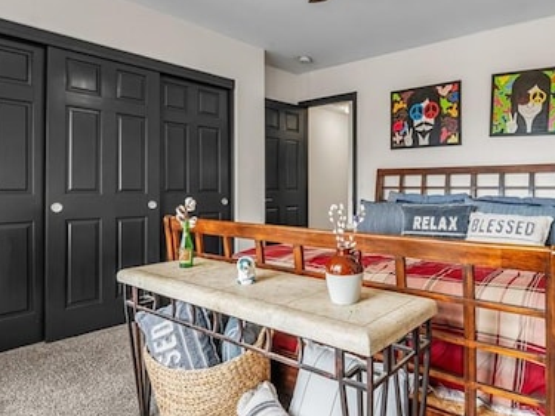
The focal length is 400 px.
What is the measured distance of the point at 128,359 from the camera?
2.77 meters

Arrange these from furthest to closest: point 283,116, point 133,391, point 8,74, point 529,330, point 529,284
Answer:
point 283,116 → point 8,74 → point 133,391 → point 529,284 → point 529,330

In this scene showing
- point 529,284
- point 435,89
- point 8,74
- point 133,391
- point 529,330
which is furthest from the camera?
point 435,89

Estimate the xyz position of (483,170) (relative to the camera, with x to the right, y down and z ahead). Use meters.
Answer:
(1.89, -0.34, 3.37)

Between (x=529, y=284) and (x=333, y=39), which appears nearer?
(x=529, y=284)

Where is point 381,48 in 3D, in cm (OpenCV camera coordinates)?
(109, -167, 396)

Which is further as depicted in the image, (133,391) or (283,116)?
(283,116)

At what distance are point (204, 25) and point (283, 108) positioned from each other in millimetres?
1446

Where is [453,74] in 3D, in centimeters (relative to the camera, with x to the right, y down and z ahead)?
(172, -130, 359)

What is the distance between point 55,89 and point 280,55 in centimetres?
220

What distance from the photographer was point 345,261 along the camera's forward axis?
51.3 inches

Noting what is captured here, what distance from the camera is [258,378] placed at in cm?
178

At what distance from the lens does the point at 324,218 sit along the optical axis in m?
5.86

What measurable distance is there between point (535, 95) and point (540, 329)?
8.61ft

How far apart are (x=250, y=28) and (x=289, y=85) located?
1.37m

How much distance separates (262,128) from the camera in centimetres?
424

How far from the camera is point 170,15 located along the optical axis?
3.54 m

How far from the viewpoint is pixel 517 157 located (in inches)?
126

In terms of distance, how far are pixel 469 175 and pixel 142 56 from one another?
3.01 metres

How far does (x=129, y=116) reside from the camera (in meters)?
3.42

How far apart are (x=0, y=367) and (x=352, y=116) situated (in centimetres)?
362

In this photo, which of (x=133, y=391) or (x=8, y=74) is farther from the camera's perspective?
(x=8, y=74)

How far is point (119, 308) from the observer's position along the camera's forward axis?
3.47 m
